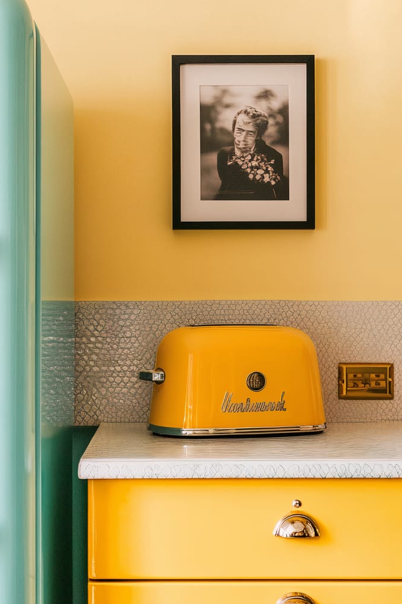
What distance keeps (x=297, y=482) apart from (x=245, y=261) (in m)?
0.62

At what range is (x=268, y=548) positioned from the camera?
48.0 inches

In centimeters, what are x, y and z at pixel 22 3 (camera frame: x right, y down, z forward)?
(-27, -45, 102)

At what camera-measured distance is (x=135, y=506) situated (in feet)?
3.99

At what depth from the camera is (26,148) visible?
1026mm

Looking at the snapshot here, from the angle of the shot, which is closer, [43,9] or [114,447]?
[114,447]

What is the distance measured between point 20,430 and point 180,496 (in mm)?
345

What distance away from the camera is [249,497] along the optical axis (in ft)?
4.01

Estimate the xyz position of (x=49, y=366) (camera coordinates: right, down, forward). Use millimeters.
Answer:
(-278, 119, 1247)

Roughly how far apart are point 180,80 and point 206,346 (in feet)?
2.22

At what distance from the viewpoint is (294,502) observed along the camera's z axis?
4.01ft

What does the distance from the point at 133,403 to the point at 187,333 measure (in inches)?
12.5

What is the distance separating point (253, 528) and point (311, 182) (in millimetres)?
841

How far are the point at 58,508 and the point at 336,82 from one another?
3.88 feet

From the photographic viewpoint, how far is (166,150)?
65.8 inches

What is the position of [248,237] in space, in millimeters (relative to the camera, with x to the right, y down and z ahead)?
(117, -159, 1674)

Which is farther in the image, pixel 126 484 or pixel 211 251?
pixel 211 251

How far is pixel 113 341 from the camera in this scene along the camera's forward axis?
165 cm

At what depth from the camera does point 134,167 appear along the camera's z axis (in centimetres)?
167

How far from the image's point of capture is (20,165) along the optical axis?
101cm
